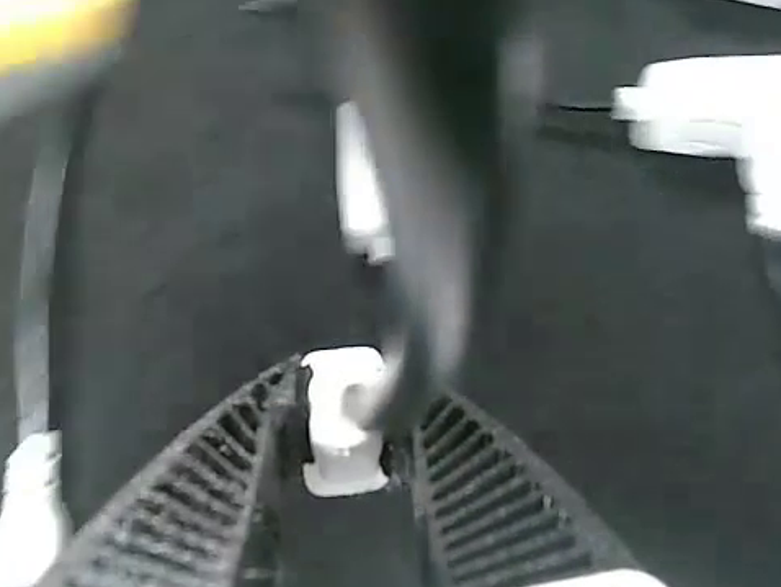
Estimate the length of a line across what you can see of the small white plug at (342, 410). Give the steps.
Real size ≈ 2.5 cm
Endpoints: (340, 349), (346, 494)
Apparent size = √((346 − 340)² + (494 − 349)²) = 145 px
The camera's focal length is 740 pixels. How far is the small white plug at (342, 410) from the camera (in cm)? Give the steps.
Depth = focal length × real size ÷ apparent size = 740 × 2.5 ÷ 145 = 12.8 cm
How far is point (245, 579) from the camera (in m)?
0.087
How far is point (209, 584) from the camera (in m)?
0.081
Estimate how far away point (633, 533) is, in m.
0.210
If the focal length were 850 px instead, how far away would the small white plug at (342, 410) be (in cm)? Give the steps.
Depth = focal length × real size ÷ apparent size = 850 × 2.5 ÷ 145 = 14.7 cm
